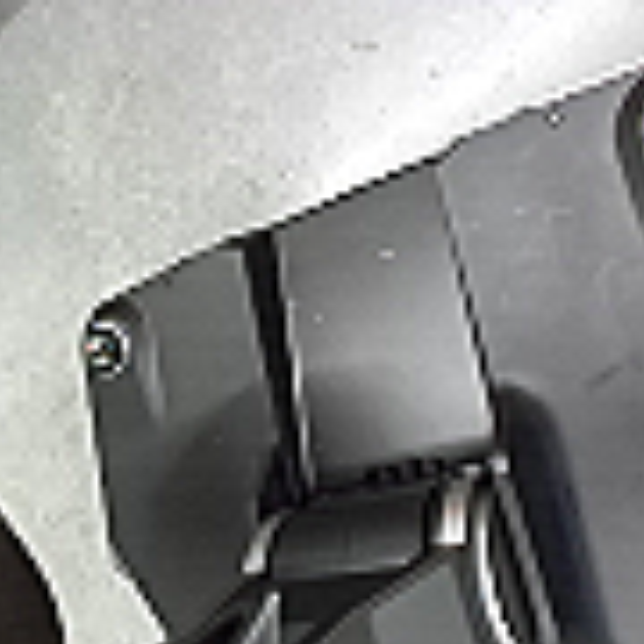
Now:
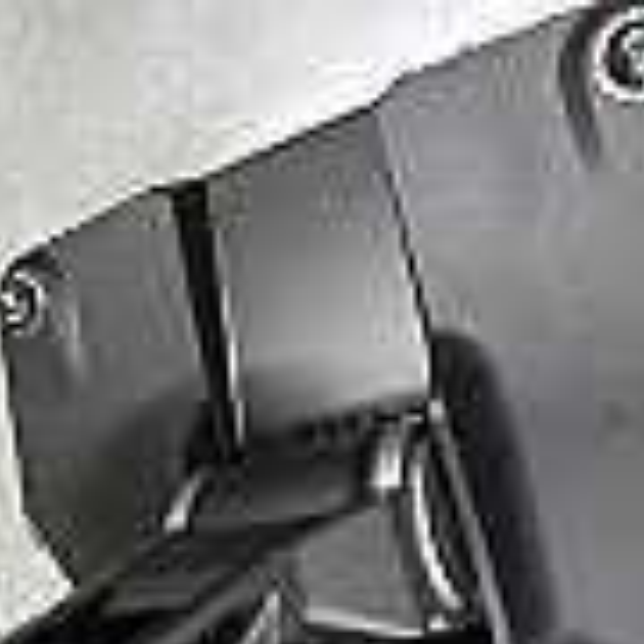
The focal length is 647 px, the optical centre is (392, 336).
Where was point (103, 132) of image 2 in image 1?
[179, 190]
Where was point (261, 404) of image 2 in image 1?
[328, 447]
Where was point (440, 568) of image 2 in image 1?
[504, 625]
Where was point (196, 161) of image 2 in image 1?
[264, 213]
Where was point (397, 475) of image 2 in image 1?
[461, 532]
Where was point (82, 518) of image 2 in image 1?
[159, 556]
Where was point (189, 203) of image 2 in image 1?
[260, 256]
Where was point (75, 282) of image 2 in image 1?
[154, 330]
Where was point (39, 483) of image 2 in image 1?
[124, 518]
